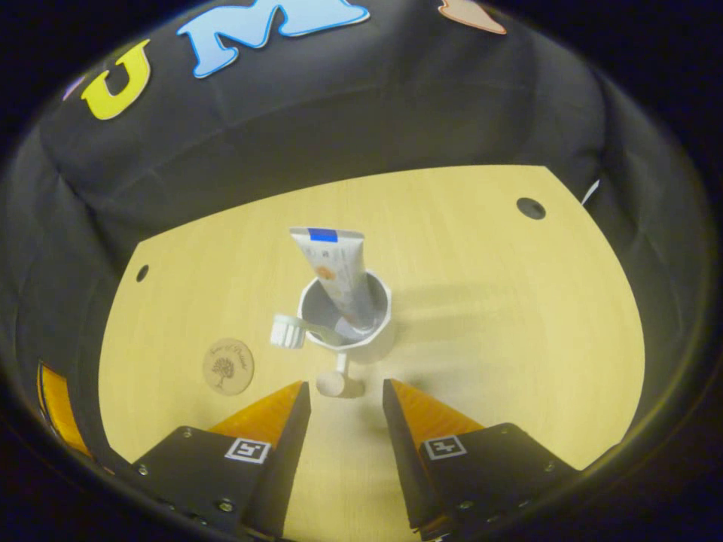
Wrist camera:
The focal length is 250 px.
Given the surface at 297,216 and the desk at 502,301, the farther one from the lens is the surface at 297,216.
Of the surface at 279,120 and the coaster at 228,366, the one in front from the camera's view is the coaster at 228,366.
Between the surface at 494,385 and the surface at 231,170, the more distant from the lens is the surface at 231,170.
Given the surface at 514,353 and the surface at 199,363, the farther one from the lens is the surface at 199,363.
The camera is separated from the surface at 230,382 by 25.9 centimetres.
